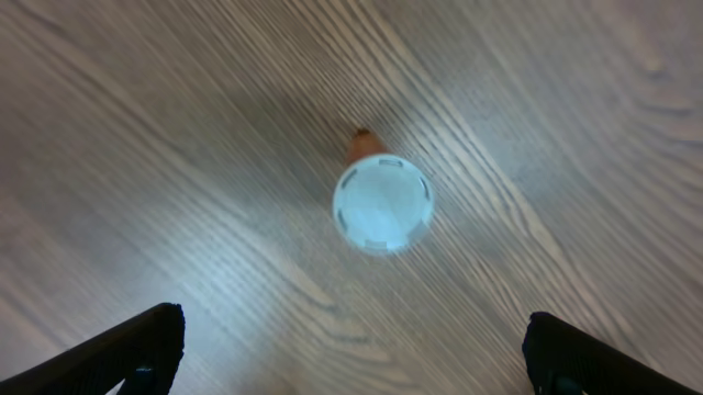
distance from camera to the white cap near (385, 195) (centimetres): 12
fingers-to-white cap near (385, 195) vertical offset, tool frame (centimetres): 2 up
lateral correction for the white cap near (385, 195): right
